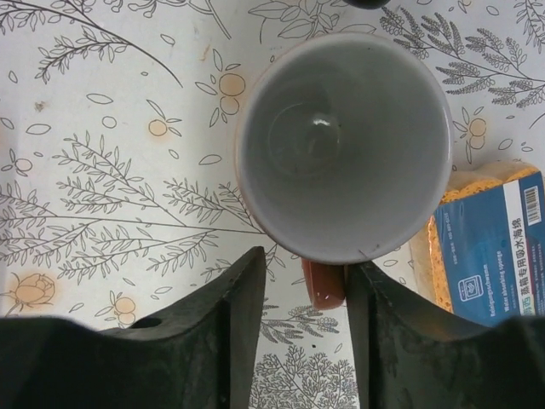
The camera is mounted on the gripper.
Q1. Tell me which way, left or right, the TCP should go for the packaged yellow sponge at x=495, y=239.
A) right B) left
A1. A

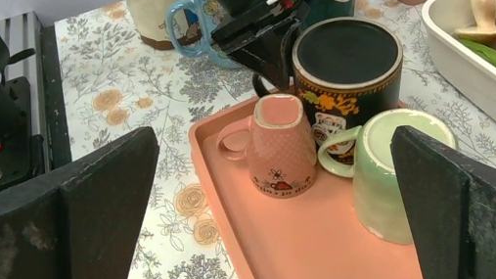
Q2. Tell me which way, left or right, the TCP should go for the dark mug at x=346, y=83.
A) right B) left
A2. A

